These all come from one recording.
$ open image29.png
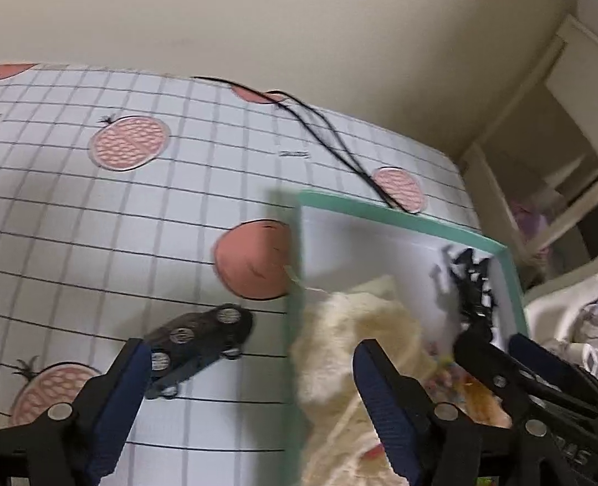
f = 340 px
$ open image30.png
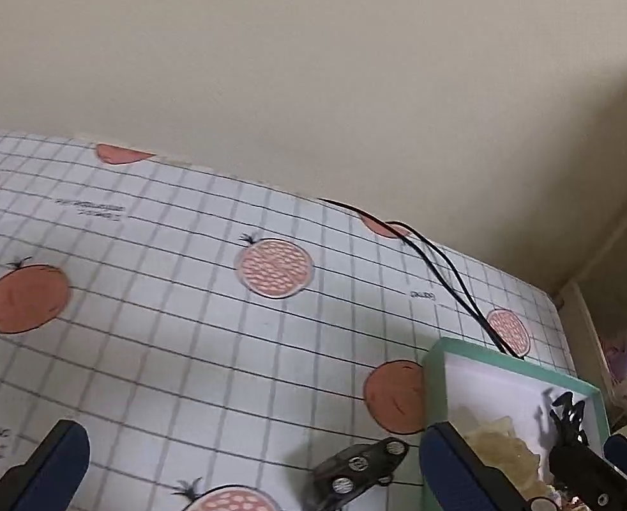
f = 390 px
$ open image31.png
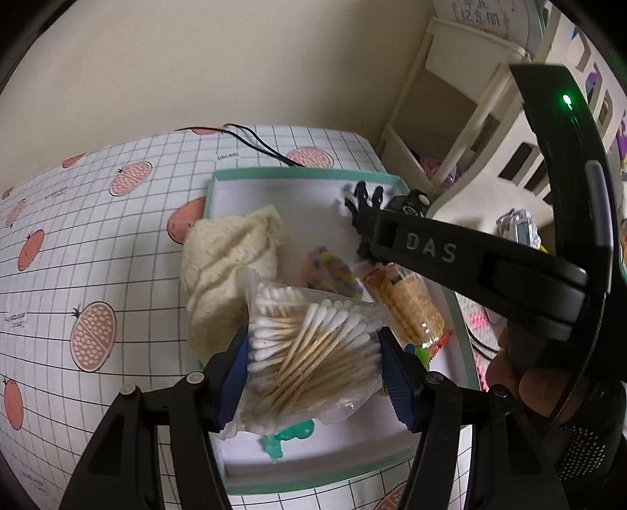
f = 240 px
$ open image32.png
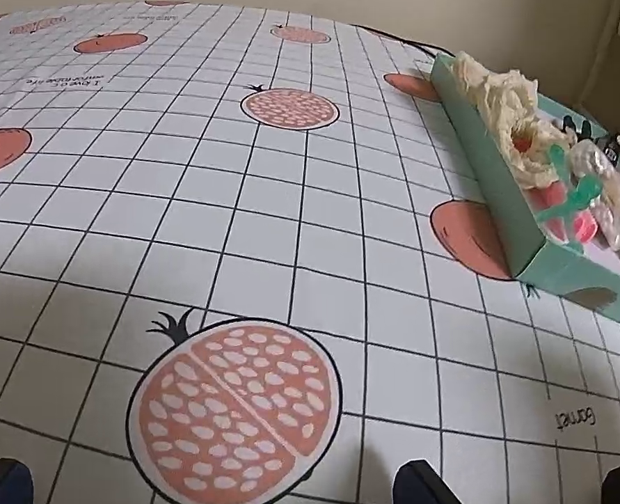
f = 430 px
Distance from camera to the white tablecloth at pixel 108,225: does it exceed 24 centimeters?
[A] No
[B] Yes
[A]
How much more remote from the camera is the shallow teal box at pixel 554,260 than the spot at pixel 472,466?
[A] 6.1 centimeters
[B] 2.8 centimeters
[A]
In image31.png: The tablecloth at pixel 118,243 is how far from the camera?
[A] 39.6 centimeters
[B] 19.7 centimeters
[B]
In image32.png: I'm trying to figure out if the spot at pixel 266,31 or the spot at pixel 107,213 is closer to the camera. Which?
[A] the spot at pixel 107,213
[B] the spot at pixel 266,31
[A]
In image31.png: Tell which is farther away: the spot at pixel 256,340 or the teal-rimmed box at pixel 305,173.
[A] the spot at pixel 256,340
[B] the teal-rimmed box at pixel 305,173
[B]
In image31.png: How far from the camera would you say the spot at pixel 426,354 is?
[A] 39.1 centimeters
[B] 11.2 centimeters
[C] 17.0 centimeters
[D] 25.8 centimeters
[C]
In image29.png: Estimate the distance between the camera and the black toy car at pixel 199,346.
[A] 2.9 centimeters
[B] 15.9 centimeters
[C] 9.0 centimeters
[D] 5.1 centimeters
[B]
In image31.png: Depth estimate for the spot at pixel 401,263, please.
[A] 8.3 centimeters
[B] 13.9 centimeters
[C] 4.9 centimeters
[A]
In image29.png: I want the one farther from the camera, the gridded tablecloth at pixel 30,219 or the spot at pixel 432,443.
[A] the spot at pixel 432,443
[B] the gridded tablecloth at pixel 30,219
[B]
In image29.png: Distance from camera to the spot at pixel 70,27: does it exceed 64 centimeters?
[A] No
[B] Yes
[A]
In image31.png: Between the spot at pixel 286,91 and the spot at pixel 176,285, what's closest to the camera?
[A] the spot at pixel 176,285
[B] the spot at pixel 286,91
[A]
